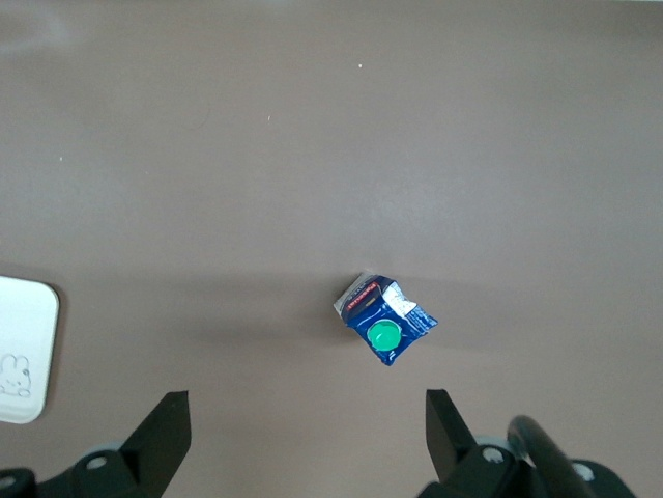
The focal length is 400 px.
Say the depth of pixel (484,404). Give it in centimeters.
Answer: I'd estimate 61.3 centimeters.
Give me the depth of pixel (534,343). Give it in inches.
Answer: About 23.9 inches.
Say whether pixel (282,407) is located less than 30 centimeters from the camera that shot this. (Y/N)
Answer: N
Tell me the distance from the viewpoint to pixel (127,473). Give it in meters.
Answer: That's 0.101 meters.
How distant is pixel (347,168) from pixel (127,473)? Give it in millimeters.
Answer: ~539 millimeters
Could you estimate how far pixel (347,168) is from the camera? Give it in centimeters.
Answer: I'd estimate 60.4 centimeters.
